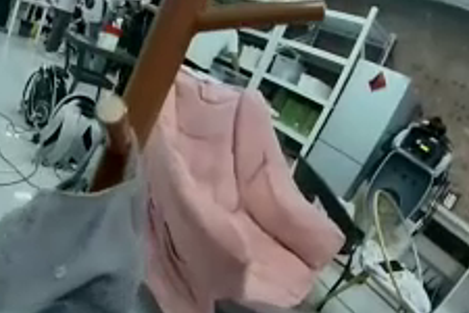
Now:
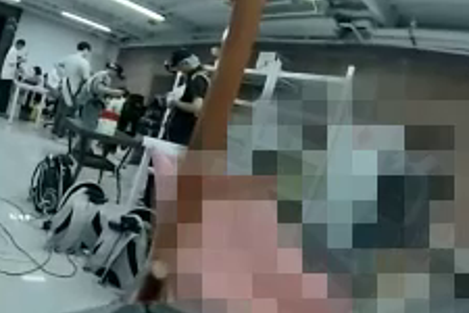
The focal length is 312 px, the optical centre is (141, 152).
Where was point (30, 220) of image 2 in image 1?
[20, 133]
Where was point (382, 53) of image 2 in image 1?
[407, 1]
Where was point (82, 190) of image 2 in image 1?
[74, 103]
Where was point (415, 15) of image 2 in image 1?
out of view
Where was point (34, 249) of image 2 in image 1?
[20, 161]
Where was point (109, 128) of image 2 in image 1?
[110, 43]
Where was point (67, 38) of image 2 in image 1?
out of view
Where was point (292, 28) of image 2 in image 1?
out of view
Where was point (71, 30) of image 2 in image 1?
out of view
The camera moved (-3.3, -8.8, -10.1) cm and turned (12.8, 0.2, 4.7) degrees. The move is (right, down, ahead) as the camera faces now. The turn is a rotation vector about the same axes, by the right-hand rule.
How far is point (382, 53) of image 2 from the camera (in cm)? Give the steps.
Match in image 1: (407, 1)
Lens distortion: too large to triangulate
Depth ≈ 278.9 cm
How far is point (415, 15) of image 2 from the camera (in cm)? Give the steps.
Match in image 1: out of view, so can't triangulate
Depth ≈ 248.6 cm
